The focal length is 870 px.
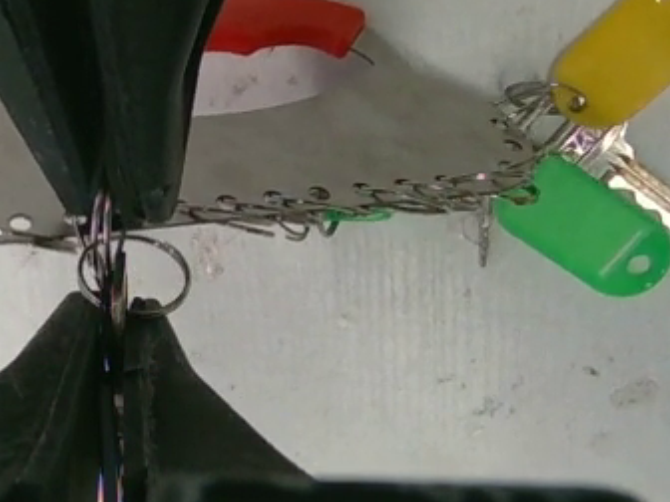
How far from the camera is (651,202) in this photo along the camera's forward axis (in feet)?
0.773

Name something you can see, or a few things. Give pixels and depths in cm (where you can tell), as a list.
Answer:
- small split ring (156,267)
- yellow tag (653,26): 22.2 cm
- bare key (667,200): 23.5 cm
- green tag (593,230): 23.5 cm

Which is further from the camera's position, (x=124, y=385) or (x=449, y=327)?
(x=449, y=327)

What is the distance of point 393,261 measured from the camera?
0.830 feet

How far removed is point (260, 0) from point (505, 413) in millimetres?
133

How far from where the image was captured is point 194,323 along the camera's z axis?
271mm

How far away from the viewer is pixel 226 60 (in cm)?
24.0

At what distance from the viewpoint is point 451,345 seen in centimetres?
25.6

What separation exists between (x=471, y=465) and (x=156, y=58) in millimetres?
189

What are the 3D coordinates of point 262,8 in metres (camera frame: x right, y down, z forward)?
(-0.019, -0.064, 0.228)

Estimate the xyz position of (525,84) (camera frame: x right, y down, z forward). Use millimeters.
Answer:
(47, -42, 232)

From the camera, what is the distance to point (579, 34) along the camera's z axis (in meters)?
0.229

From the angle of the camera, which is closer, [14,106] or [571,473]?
[14,106]

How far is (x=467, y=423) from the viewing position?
0.261 m

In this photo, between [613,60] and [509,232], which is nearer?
[613,60]

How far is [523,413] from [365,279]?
5.6 centimetres

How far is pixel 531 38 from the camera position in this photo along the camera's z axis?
9.09 inches

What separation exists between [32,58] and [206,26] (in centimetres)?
2.3
